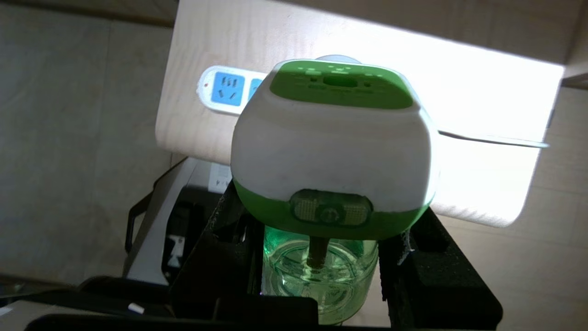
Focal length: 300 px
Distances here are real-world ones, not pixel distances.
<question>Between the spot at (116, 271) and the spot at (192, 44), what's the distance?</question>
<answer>45.9 inches.</answer>
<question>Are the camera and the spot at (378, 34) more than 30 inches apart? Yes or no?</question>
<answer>No.</answer>
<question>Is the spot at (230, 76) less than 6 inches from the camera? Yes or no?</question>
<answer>No.</answer>
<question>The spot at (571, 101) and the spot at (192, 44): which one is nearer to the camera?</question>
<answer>The spot at (192, 44).</answer>
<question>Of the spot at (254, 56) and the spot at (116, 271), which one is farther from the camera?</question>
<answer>The spot at (116, 271).</answer>
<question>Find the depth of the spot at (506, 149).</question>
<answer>13.5 inches.</answer>
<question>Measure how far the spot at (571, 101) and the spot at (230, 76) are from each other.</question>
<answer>48.6 inches.</answer>
